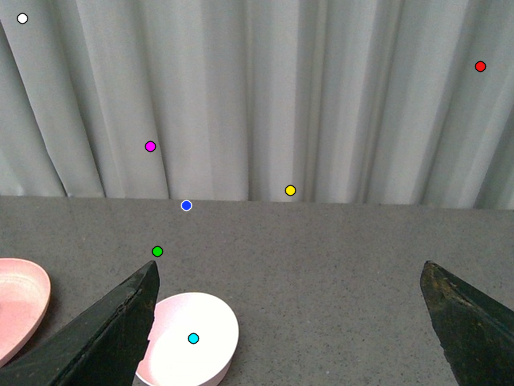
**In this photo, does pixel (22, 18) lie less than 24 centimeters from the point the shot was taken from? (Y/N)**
N

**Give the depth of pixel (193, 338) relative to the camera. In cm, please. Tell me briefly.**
40.4 centimeters or so.

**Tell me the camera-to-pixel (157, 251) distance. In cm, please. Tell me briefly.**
About 54.8 centimeters.

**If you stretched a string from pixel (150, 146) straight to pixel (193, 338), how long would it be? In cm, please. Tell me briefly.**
roughly 37.5 centimeters

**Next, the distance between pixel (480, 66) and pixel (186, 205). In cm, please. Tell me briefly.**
My estimate is 60.6 centimeters.

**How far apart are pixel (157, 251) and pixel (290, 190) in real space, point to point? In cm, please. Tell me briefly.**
I get 29.6 centimeters.

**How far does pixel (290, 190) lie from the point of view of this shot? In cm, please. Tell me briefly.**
68.2 centimeters or so.

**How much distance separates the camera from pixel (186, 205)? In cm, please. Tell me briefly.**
Around 66.5 centimeters.

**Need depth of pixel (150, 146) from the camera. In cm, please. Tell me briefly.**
About 62.3 centimeters from the camera.

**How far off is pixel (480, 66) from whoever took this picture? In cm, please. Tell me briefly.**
That's 56.0 centimeters.

